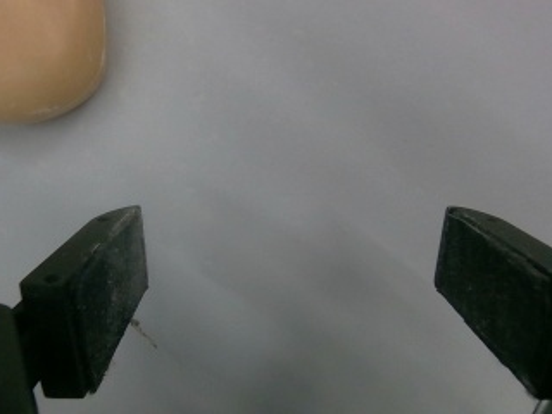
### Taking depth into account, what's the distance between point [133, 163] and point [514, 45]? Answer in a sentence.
The Euclidean distance from point [133, 163] to point [514, 45] measures 14.0 centimetres.

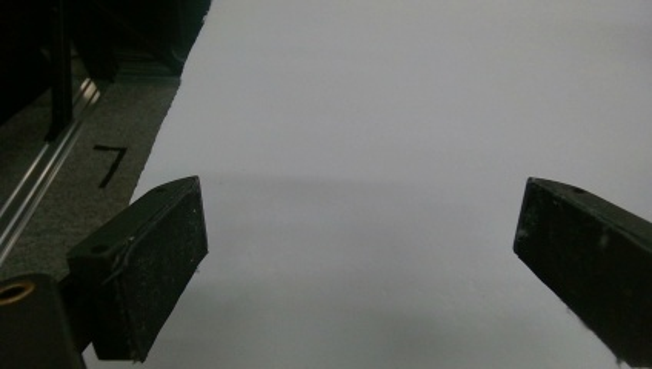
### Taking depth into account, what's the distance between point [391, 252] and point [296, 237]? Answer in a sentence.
The Euclidean distance from point [391, 252] to point [296, 237] measures 4.7 centimetres.

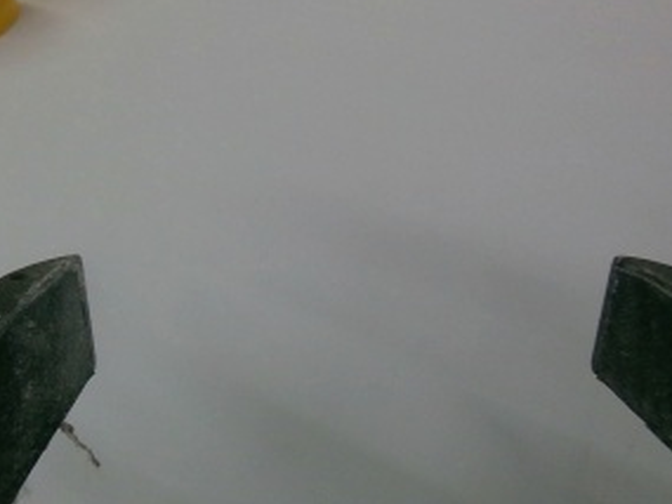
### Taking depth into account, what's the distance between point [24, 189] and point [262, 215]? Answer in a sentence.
The Euclidean distance from point [24, 189] to point [262, 215] measures 9.3 centimetres.

